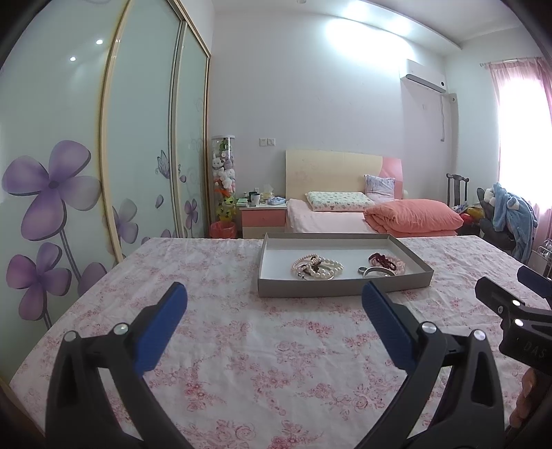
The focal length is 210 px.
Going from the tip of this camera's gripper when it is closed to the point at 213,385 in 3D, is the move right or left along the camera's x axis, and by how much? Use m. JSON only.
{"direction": "left", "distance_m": 0.064}

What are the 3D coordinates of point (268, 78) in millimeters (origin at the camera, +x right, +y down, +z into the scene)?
(-72, -1672, 1999)

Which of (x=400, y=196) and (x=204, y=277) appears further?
(x=400, y=196)

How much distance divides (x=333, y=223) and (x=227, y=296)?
4.676ft

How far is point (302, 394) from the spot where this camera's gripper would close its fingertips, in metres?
0.141

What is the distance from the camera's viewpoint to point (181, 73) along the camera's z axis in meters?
1.285

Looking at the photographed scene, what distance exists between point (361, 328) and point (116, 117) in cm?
119.1

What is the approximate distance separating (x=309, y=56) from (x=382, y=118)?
1184 mm

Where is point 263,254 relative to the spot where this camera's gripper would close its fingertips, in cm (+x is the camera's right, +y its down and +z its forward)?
(-2.3, 2.4, 30.4)

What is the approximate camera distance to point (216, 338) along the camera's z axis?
235 mm

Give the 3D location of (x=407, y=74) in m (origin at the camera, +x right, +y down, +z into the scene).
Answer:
(1.736, -1.969, 1.827)

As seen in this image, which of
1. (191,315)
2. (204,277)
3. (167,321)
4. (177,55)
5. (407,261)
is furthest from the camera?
(177,55)

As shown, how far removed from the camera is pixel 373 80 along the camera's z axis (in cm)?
199.9

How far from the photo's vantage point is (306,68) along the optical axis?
1965 mm

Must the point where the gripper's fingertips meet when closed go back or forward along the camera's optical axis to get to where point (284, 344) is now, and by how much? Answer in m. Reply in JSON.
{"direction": "forward", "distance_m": 0.100}

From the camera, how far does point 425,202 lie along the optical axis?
133.7 centimetres

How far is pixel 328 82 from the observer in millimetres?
2023

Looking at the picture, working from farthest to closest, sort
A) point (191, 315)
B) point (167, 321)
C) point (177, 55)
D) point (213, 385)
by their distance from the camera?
point (177, 55), point (191, 315), point (213, 385), point (167, 321)

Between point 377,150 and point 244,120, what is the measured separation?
1.642 m

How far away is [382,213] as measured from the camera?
4.670 feet

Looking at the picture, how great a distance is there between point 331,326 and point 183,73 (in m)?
1.955

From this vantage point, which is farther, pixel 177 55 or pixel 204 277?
pixel 177 55

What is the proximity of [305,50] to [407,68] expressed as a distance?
1.375m

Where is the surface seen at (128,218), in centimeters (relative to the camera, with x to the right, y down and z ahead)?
(-76.2, -3.6, 90.7)

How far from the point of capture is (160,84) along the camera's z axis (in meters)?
1.046

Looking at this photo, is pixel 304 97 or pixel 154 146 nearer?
pixel 154 146

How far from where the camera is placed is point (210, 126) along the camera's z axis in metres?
2.143
